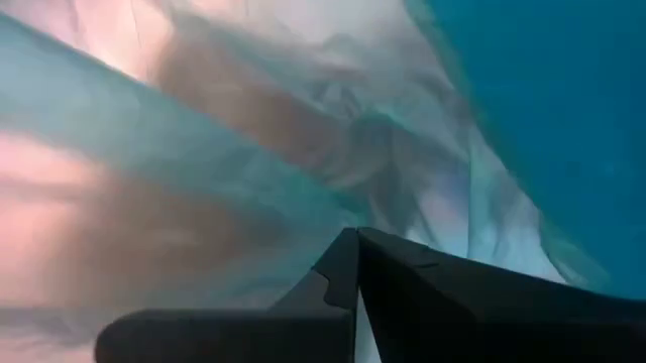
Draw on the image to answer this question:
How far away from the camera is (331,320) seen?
36 mm

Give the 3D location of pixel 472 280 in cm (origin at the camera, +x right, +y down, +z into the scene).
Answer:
(2.7, 1.8, 5.9)

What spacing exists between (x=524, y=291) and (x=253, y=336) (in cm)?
4.3

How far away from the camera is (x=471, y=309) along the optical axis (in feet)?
0.159

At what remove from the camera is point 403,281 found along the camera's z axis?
0.228ft

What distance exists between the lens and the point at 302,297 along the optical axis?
5.9 cm

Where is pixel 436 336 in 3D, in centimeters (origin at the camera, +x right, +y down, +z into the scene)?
(2.0, 2.7, 5.8)

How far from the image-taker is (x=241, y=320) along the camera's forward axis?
0.119ft

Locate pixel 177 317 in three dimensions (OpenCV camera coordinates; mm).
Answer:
(-17, 15, 37)

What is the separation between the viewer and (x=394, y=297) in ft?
0.242

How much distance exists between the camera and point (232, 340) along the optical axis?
0.037 m

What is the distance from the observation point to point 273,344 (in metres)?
0.037

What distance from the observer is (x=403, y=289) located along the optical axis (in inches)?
2.74
